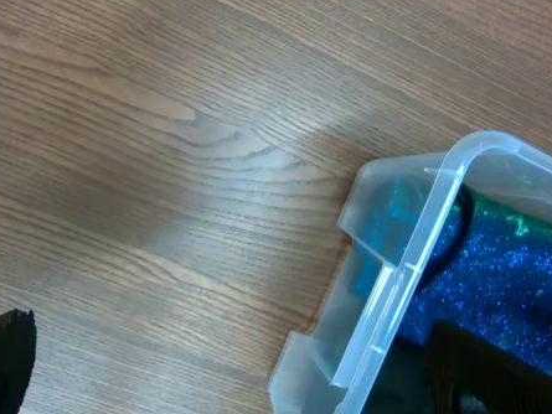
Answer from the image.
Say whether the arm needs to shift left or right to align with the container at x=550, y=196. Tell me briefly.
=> Hmm, right.
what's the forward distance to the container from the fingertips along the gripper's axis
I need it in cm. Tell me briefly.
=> About 16.8 centimeters along the axis.
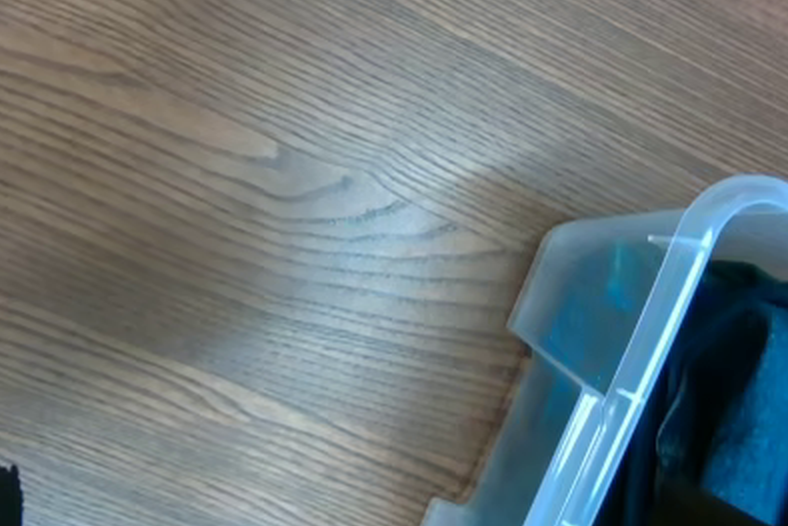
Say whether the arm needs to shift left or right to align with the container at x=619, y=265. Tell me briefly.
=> Hmm, right.
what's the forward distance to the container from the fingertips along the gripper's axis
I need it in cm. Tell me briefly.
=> About 17.8 centimeters along the axis.
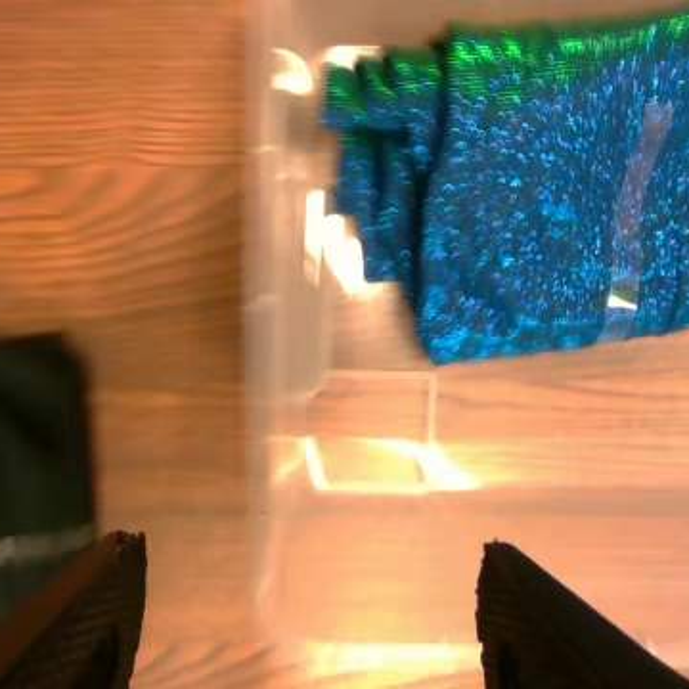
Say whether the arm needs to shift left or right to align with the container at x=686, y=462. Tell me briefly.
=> Hmm, right.
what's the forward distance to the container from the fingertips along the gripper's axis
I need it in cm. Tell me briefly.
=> About 22.5 centimeters along the axis.
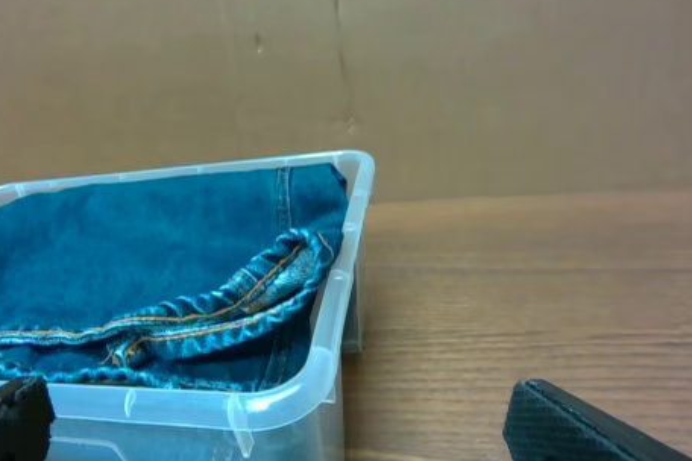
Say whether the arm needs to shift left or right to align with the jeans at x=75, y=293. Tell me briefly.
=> Hmm, left.
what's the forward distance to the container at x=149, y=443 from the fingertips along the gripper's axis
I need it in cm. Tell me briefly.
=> About 7.3 centimeters along the axis.
